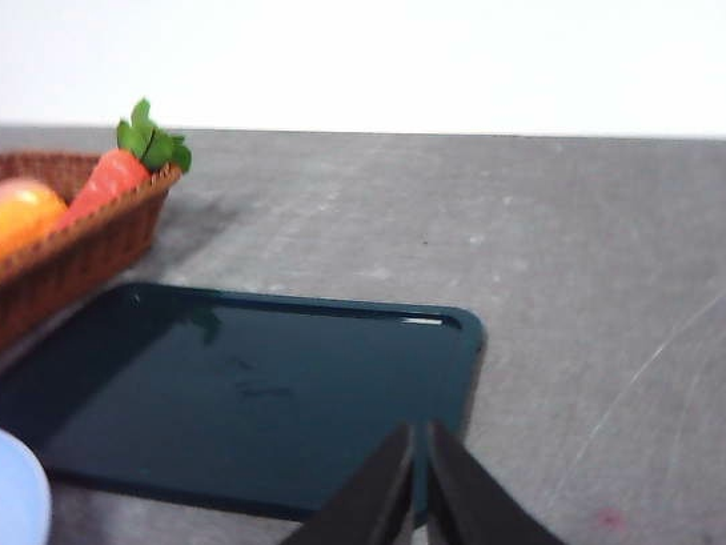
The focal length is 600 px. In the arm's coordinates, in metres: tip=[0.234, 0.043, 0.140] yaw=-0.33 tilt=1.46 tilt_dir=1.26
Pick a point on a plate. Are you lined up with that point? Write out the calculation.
Plate: at (13, 484)
Going straight down, the gripper lands: below the image
Error right in the image ≈ -0.191 m
Error up in the image ≈ 0.102 m
Image right, in the arm's axes = (cos(yaw), sin(yaw)) = (cos(-0.33), sin(-0.33)) = (0.946, -0.324)
Image up, in the arm's axes = (-sin(yaw), cos(yaw)) = (0.324, 0.946)
Move = error right × image right + error up × image up = -0.191 × (0.946, -0.324) + 0.102 × (0.324, 0.946) = (-0.148, 0.158) m
Target = tip + move = (0.234, 0.043) + (-0.148, 0.158) = (0.086, 0.201) m
Distance to move = √((-0.148)² + 0.158²) = 0.216 m
Lined up (within 0.02 m)? 0.216 ≥ 0.02, so no
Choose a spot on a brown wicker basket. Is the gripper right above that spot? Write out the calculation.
Brown wicker basket: at (25, 287)
Going straight down, the gripper lands: below the image
Error right in the image ≈ -0.248 m
Error up in the image ≈ 0.234 m
Image right, in the arm's axes = (cos(yaw), sin(yaw)) = (cos(-0.33), sin(-0.33)) = (0.946, -0.324)
Image up, in the arm's axes = (-sin(yaw), cos(yaw)) = (0.324, 0.946)
Move = error right × image right + error up × image up = -0.248 × (0.946, -0.324) + 0.234 × (0.324, 0.946) = (-0.159, 0.302) m
Target = tip + move = (0.234, 0.043) + (-0.159, 0.302) = (0.075, 0.345) m
Distance to move = √((-0.159)² + 0.302²) = 0.341 m
Lined up (within 0.02 m)? 0.341 ≥ 0.02, so no
